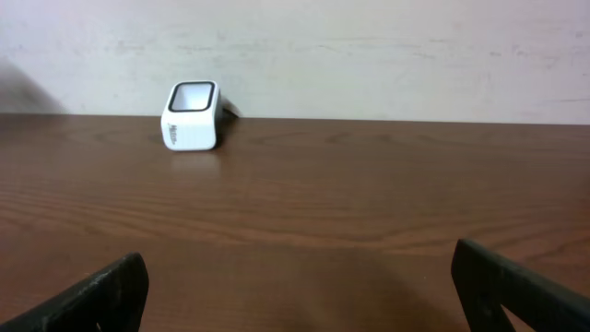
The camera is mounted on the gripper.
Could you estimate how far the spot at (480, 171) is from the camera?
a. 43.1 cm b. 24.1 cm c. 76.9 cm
a. 43.1 cm
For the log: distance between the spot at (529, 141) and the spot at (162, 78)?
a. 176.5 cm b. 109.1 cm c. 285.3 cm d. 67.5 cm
d. 67.5 cm
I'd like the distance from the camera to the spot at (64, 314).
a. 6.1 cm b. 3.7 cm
a. 6.1 cm
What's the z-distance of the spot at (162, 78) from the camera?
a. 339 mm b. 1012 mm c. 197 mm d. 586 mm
d. 586 mm
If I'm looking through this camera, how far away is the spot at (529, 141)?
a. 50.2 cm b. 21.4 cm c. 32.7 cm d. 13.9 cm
a. 50.2 cm
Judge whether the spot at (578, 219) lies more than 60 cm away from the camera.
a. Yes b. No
b. No
